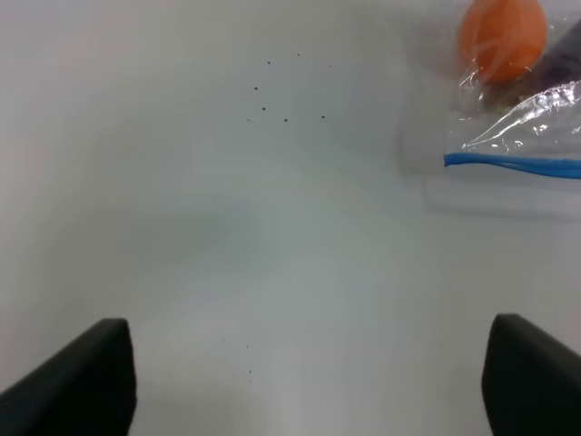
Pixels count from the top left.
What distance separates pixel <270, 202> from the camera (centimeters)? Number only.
44.0
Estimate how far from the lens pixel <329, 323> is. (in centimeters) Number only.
38.1
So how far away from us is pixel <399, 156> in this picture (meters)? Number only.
0.466
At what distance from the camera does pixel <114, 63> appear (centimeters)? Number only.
50.6
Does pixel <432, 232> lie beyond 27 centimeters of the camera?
yes
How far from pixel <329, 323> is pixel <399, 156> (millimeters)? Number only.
165
